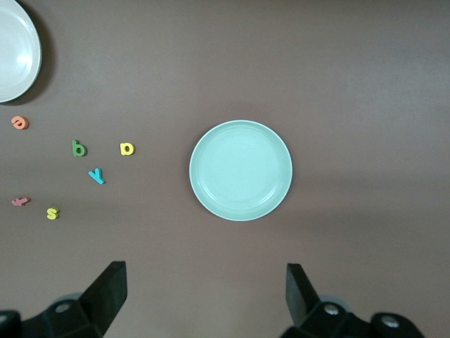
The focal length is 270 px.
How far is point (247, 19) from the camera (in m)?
0.496
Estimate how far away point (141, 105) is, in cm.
53.0
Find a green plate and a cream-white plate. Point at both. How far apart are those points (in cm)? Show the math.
Green plate: pixel (241, 163), depth ≈ 54.2 cm
Cream-white plate: pixel (21, 52), depth ≈ 50.7 cm
Difference in the image plane ≈ 46.4 cm
Depth difference = 54.2 - 50.7 = 3.5 cm
Distance = √(difference in the image plane² + depth difference²) = √(46.4² + 3.5²) = 46.5 cm
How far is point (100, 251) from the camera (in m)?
0.593
